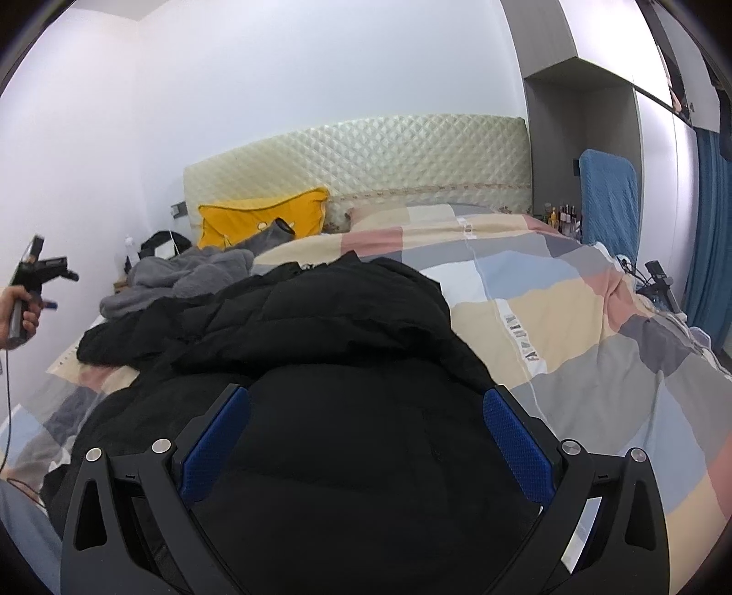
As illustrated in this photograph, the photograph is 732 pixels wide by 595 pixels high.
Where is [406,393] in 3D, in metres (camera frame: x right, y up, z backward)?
(0.044, -0.092, -0.278)

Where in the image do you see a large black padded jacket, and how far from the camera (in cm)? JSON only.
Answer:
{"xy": [330, 366], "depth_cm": 30.7}

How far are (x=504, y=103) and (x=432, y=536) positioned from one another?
1.574m

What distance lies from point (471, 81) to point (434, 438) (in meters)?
1.481

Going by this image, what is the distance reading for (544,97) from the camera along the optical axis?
88.3 cm

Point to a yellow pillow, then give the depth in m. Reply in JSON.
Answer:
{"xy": [266, 220], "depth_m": 1.113}

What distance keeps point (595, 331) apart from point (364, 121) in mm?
1170

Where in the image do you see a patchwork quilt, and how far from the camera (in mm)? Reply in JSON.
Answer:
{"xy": [572, 321], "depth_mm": 390}

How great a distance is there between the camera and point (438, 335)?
0.313 metres

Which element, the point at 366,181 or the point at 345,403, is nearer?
the point at 345,403

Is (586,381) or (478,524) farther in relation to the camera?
(586,381)

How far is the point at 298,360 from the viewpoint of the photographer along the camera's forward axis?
31.4 cm

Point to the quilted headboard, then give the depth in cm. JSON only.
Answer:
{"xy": [366, 160], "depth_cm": 112.3}

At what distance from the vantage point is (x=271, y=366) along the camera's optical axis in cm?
31.8

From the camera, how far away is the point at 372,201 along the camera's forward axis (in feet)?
3.896

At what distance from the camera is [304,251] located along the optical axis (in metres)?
0.830

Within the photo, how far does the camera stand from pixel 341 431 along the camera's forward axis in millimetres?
217

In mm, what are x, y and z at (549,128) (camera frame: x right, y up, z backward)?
(921, 872, -961)

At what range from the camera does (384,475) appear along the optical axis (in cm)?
18.1

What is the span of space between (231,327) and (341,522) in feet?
0.980

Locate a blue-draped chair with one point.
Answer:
(609, 197)

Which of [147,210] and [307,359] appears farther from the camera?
[147,210]
